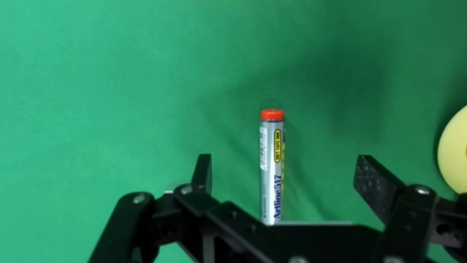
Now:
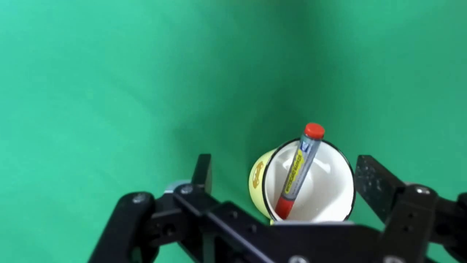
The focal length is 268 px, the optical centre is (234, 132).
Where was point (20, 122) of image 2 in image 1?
[109, 25]
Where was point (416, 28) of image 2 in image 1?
out of view
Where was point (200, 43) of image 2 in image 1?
out of view
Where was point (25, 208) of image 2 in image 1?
[129, 150]
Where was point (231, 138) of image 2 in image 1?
[429, 75]
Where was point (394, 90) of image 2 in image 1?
out of view
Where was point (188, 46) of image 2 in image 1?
out of view
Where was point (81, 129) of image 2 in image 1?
[195, 42]
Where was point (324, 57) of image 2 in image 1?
out of view
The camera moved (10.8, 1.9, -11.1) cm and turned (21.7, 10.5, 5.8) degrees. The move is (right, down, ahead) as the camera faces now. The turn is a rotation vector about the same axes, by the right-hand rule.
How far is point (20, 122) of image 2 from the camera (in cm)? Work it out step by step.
Match in image 1: (109, 25)
Lens distortion: small
With the camera's turn undone = (109, 25) rotated by (-21.7, -10.5, -5.8) degrees = (48, 142)
Shift in x = 48 - 20 = 28 px
Pixels from centre = 48 - 234 = -186 px
Depth = (focal length * move right - pixels from centre * move ahead) / shift = (268 * 10.8 - (-186) * (-11.1)) / 28 = (2894.4 - 2064.6) / 28 = 829.8 / 28 = 29.6 cm
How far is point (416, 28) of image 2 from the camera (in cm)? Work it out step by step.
Match in image 1: out of view, so can't triangulate
Depth by eye ~ 41.2 cm
